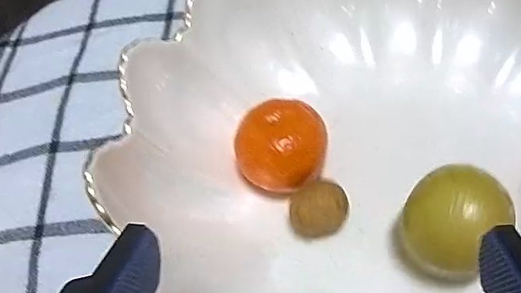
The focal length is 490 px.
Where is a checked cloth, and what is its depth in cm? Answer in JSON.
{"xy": [26, 102], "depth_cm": 27.5}
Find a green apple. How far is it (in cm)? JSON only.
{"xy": [455, 214], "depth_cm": 18.6}
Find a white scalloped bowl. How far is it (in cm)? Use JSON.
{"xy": [428, 55], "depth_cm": 28.6}
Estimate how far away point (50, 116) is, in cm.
26.9
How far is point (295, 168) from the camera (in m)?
0.218
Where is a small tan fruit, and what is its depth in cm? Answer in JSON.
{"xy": [319, 210], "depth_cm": 21.0}
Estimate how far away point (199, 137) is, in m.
0.230
